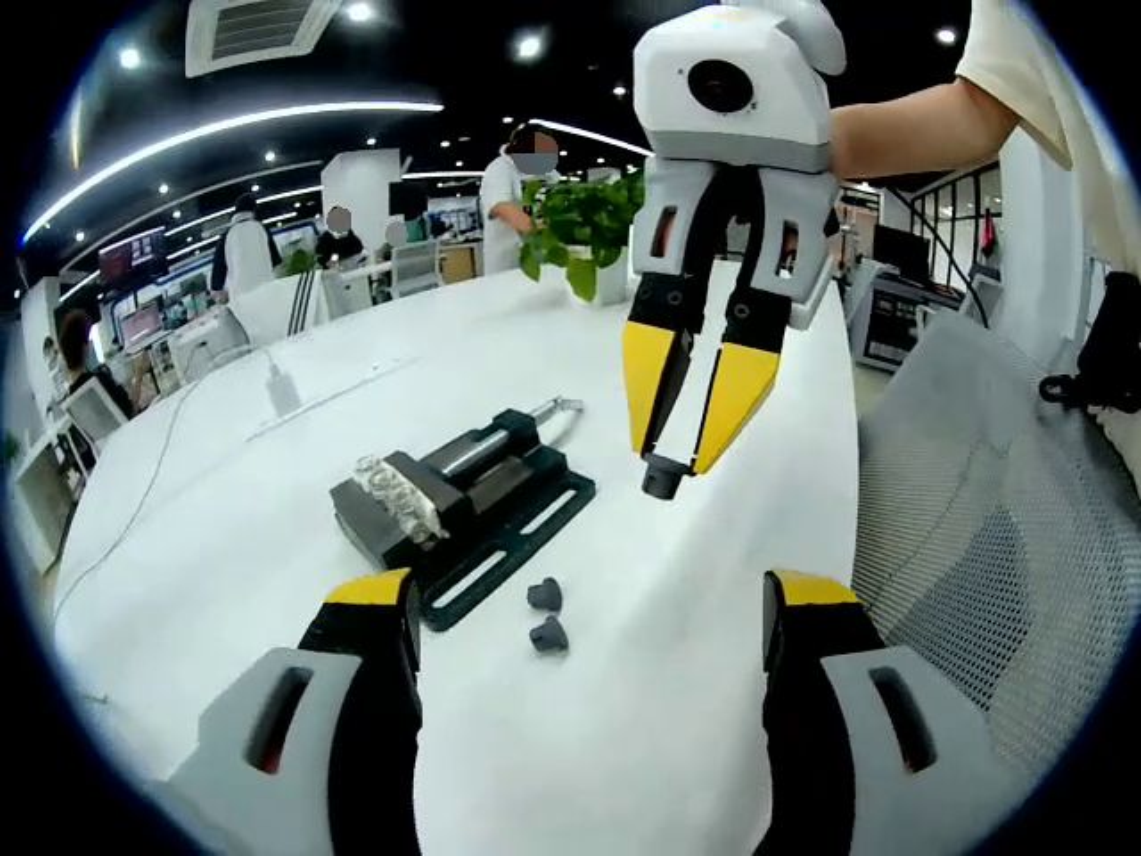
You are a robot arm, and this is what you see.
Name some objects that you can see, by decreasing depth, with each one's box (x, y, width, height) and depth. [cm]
- white office chair: [390, 239, 52, 59]; 281.7 cm
- green potted plant: [282, 248, 35, 28]; 214.5 cm
- green potted plant: [521, 171, 123, 134]; 67.3 cm

